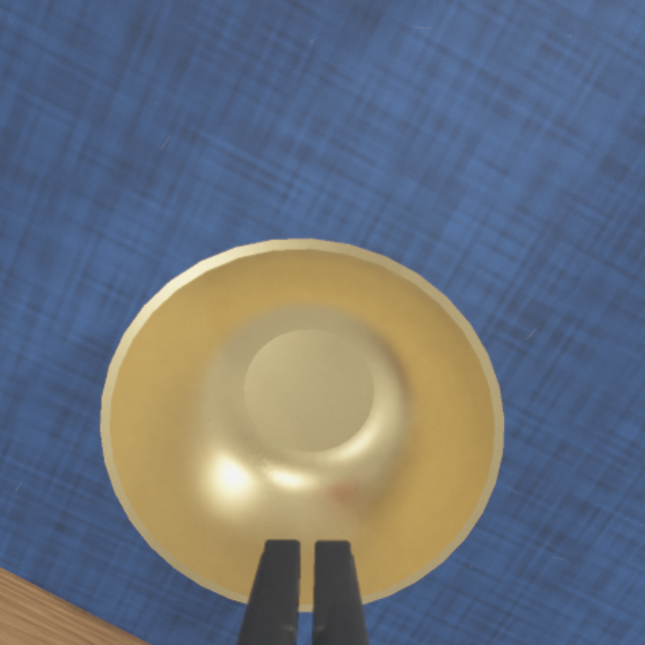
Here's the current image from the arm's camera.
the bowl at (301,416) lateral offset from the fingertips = Left: 0.6 centimetres
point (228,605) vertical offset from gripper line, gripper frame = Down: 10.9 centimetres
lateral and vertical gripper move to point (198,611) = Left: 5.4 centimetres; down: 11.3 centimetres
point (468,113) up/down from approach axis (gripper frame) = Up: 9.9 centimetres
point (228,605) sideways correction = Left: 4.0 centimetres
